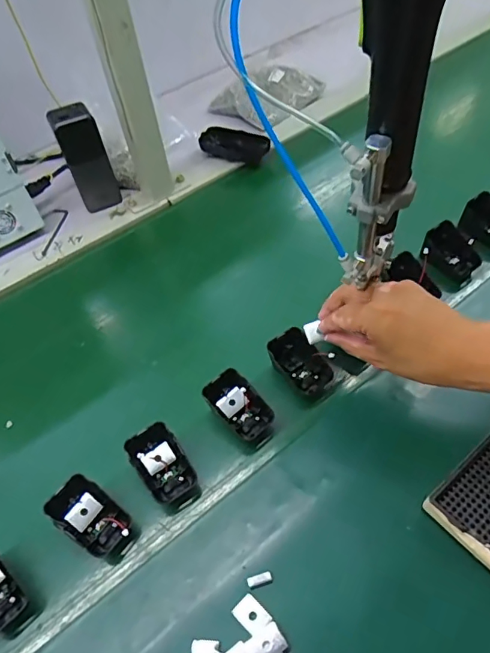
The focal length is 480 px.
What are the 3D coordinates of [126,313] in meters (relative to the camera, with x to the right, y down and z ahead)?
(-0.156, -0.015, 0.640)

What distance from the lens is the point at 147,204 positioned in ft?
2.335

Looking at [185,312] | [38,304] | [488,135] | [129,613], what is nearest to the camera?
[129,613]

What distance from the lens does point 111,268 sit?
2.121 ft

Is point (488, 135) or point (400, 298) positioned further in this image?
point (488, 135)

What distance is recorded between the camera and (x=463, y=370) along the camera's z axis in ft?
1.259

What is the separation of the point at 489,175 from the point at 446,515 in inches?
63.00

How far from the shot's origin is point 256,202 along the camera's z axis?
0.684 meters

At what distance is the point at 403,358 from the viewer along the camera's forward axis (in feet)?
1.295

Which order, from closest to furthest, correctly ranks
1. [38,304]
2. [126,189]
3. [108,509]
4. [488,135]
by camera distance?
1. [108,509]
2. [38,304]
3. [126,189]
4. [488,135]

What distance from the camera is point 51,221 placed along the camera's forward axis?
2.332ft

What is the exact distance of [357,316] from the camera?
0.401 m

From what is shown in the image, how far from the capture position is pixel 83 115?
637 mm

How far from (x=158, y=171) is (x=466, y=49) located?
0.902 metres

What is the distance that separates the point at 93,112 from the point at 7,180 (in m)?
0.269

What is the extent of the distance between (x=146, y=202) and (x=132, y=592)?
20.41 inches

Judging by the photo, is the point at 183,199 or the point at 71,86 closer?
the point at 183,199

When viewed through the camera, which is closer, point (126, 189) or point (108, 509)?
point (108, 509)

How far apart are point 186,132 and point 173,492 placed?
0.620m

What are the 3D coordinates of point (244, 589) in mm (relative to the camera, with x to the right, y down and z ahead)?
(-1, 214, 374)

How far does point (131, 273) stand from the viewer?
0.656m

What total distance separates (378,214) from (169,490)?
29.7cm

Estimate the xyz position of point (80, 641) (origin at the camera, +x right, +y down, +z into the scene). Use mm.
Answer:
(-130, 249, 363)
